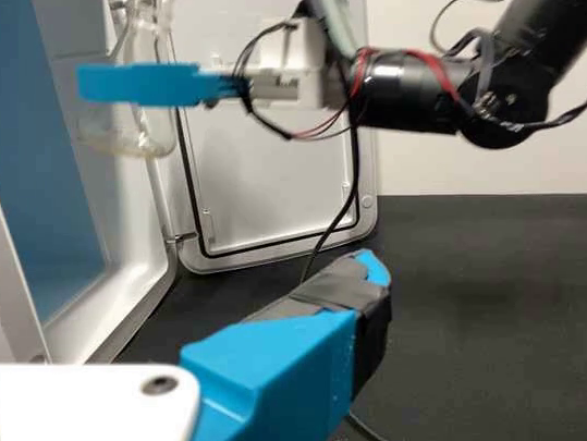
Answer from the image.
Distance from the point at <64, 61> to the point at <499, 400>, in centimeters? Close to 48.4 cm.
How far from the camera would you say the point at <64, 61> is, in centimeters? 48.0 cm or so.
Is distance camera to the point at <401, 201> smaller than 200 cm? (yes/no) yes
